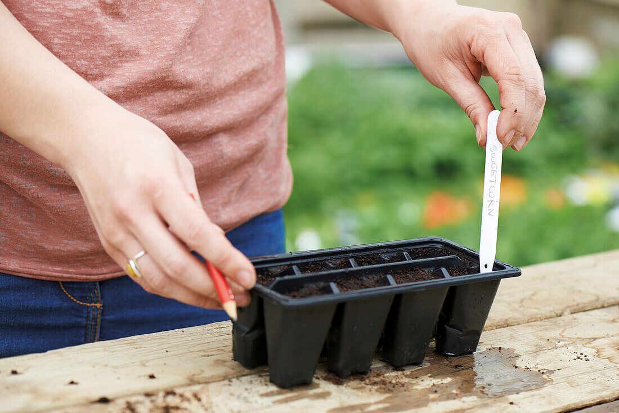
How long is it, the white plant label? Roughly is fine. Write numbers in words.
Five inches.
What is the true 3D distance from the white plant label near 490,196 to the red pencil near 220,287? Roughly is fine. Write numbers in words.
Eight inches.
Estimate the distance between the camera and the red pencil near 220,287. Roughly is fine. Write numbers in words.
Twenty-two inches.
